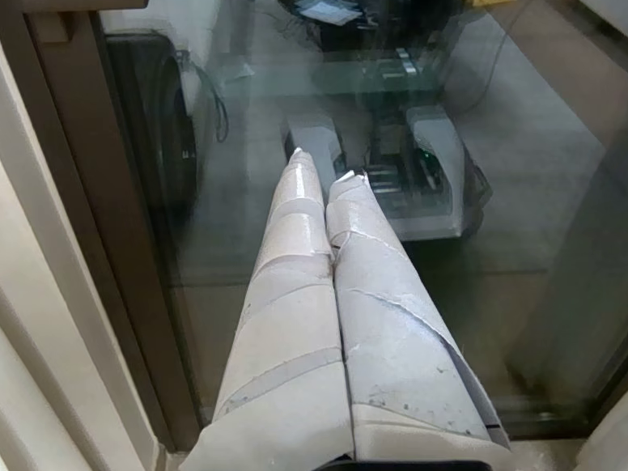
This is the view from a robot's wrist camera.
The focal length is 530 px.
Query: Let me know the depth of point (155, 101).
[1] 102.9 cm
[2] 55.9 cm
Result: [2]
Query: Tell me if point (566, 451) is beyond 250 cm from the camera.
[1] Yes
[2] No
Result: [2]
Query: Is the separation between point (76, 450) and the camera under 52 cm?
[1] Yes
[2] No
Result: [2]
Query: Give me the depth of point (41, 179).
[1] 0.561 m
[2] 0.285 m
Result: [1]
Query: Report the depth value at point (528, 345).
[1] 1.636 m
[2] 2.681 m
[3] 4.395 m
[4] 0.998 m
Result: [4]
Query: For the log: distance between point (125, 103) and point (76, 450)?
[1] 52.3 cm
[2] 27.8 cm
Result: [1]
